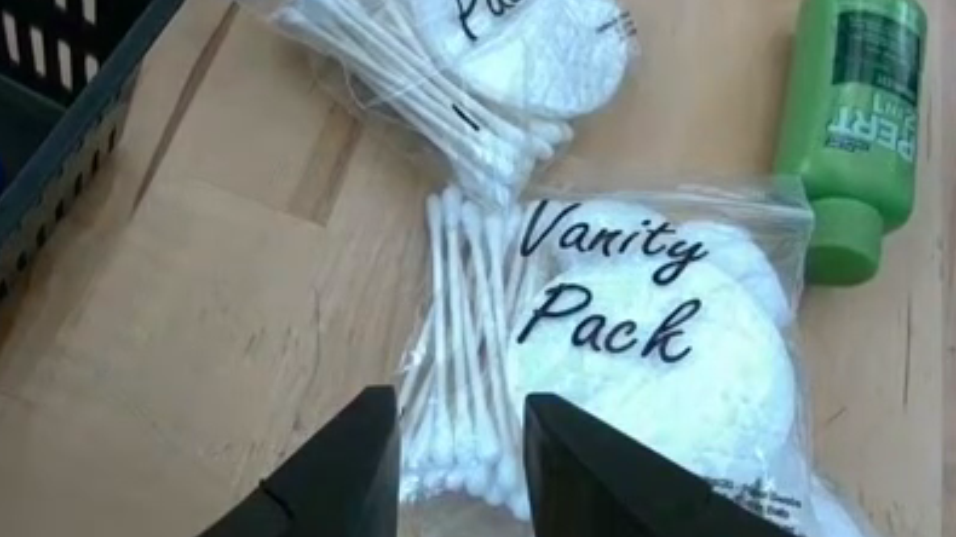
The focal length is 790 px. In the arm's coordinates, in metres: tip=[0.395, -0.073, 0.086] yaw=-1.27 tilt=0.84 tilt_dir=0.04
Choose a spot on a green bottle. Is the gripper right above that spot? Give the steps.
Green bottle: pixel (850, 110)
Going straight down, the gripper lands at: (350, 511)
Offset right in the picture ≈ 0.128 m
Offset up in the picture ≈ 0.105 m
Picture right, in the arm's axes = (cos(yaw), sin(yaw)) = (cos(-1.27), sin(-1.27)) = (0.296, -0.955)
Picture up, in the arm's axes = (-sin(yaw), cos(yaw)) = (0.955, 0.296)
Move = offset right * picture right + offset up * picture up = 0.128 * (0.296, -0.955) + 0.105 * (0.955, 0.296) = (0.138, -0.091) m
New position = tip + move = (0.395, -0.073) + (0.138, -0.091) = (0.533, -0.164) m
Distance to move = sqrt(0.138^2 + (-0.091)^2) = 0.165 m
Lined up (within 0.02 m)? 0.165 >= 0.02, so no
